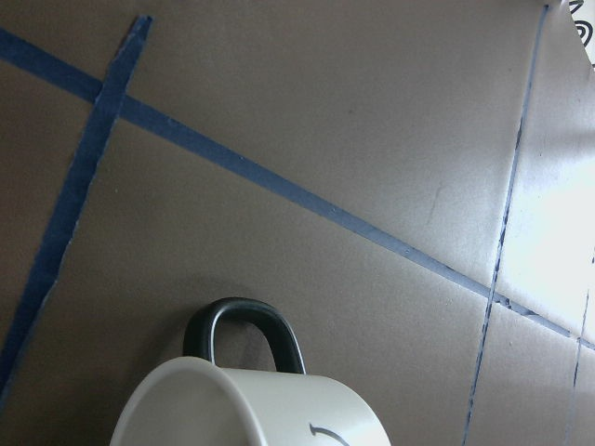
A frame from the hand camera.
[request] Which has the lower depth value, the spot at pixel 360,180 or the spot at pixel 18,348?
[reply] The spot at pixel 18,348.
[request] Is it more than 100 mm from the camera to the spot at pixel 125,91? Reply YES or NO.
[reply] YES.
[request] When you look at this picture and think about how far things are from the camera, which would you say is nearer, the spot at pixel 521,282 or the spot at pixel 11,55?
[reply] The spot at pixel 11,55.
